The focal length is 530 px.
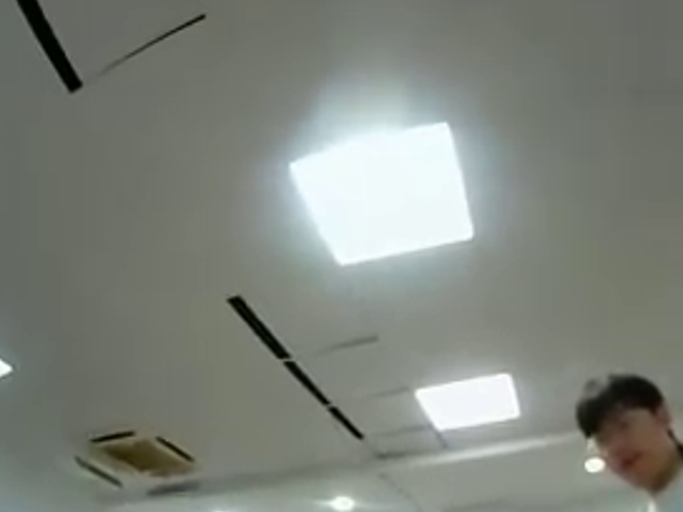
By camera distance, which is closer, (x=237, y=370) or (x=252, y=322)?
(x=252, y=322)

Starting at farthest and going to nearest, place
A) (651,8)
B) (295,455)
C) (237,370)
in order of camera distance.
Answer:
(295,455), (237,370), (651,8)

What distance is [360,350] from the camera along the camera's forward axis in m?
2.828

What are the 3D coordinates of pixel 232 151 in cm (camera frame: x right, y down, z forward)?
(-41.6, -38.4, 191.1)

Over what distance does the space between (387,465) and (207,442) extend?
1405 millimetres

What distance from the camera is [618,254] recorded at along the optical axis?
2.189 meters

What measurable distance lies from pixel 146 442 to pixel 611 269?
339.6 centimetres

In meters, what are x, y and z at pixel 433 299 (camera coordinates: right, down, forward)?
(0.438, 0.211, 2.509)

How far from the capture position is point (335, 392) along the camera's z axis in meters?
3.177

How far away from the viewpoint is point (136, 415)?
3.402 m

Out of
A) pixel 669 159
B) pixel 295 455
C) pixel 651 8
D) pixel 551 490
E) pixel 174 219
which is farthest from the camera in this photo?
pixel 551 490

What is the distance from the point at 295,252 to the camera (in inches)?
89.91

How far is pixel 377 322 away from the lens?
8.660ft

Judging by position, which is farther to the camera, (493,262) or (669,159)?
(493,262)

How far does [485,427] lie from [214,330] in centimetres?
205.6

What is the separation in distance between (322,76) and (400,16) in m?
0.314

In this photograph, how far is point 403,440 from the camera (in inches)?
144.74

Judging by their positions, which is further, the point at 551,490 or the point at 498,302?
the point at 551,490

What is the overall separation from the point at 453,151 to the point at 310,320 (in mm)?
1165

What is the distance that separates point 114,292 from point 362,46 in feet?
5.379

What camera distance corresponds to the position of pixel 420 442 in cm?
371.2

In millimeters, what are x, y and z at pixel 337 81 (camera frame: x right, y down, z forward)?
(-47, -567, 1693)

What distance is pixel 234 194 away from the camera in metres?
2.056
